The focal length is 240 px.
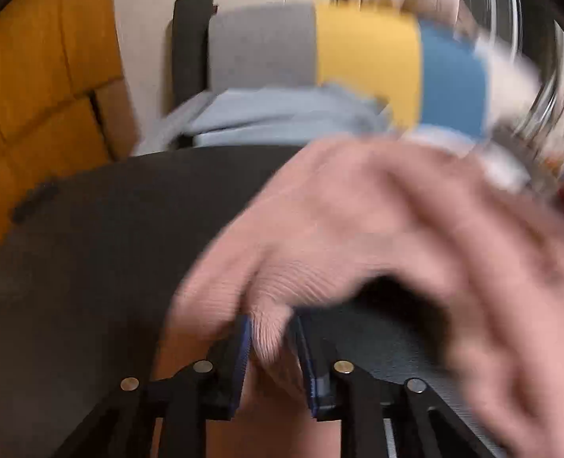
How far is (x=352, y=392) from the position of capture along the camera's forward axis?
0.059 m

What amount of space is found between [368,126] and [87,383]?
75.8cm

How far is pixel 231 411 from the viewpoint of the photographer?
0.195 feet

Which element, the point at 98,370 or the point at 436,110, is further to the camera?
the point at 436,110

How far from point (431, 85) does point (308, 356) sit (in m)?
1.018

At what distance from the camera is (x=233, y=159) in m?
0.335

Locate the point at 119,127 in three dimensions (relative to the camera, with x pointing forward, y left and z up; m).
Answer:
(0.871, 0.738, 0.495)

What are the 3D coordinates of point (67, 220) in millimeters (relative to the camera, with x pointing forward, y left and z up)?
(261, 324, 24)

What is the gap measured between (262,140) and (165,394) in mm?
568

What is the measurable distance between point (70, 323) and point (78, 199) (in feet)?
0.791

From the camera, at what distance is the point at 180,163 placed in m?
0.339

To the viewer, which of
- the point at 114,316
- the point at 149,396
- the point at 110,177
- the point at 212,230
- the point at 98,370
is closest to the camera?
the point at 149,396

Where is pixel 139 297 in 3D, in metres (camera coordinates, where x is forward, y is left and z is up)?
(0.178, 0.124, -0.057)

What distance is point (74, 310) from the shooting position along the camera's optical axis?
6.49 inches

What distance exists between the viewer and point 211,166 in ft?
1.058

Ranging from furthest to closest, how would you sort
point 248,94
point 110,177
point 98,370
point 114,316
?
point 248,94 > point 110,177 > point 114,316 > point 98,370

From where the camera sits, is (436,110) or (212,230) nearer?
(212,230)

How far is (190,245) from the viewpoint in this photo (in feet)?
0.718

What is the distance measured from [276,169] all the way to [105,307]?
0.832 feet

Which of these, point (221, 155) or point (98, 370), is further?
point (221, 155)

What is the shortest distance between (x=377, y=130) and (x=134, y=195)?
0.642 meters

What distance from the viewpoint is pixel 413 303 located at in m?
0.172

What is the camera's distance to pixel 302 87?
2.460 ft
